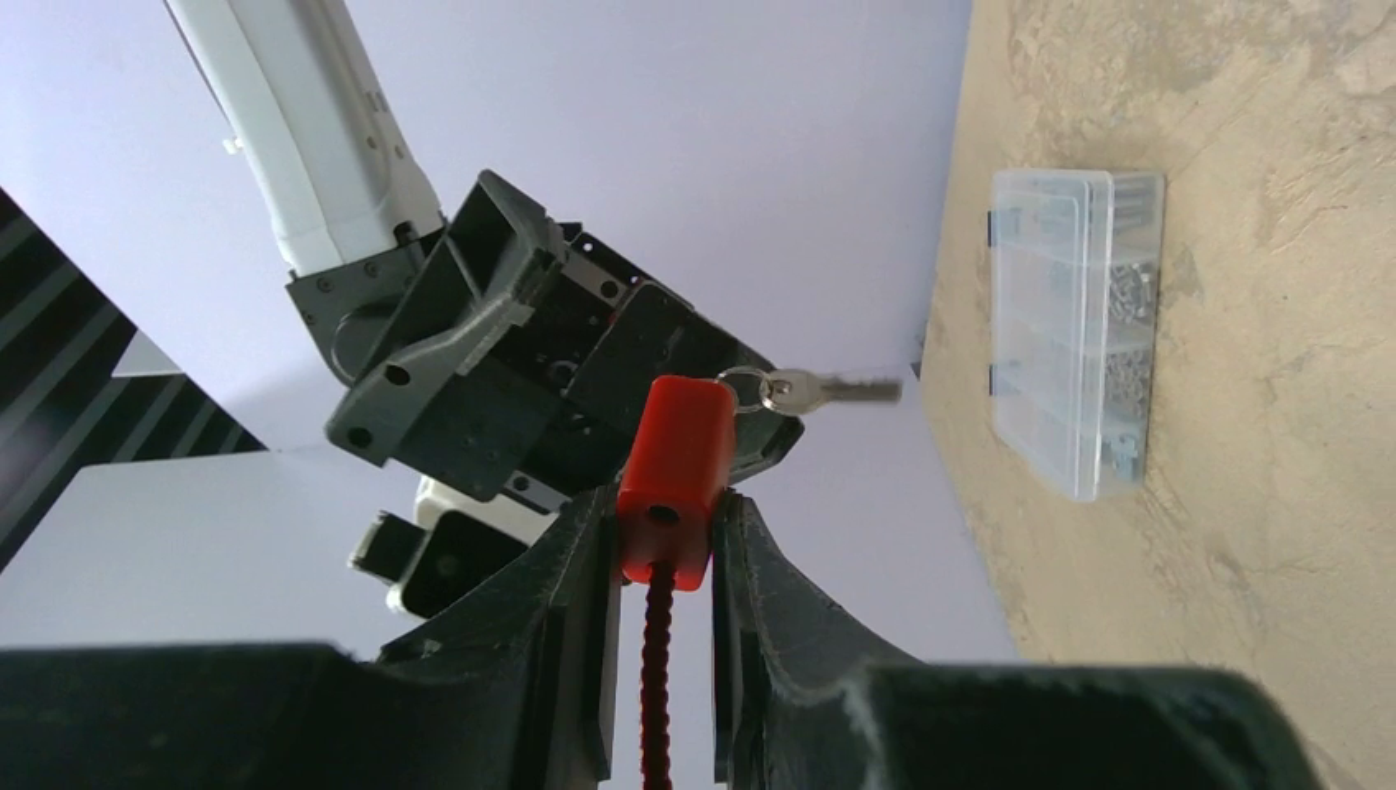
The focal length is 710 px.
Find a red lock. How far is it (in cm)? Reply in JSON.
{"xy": [685, 436], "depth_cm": 13.4}
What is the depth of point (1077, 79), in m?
0.46
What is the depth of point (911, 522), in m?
0.83
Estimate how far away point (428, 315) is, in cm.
22.4
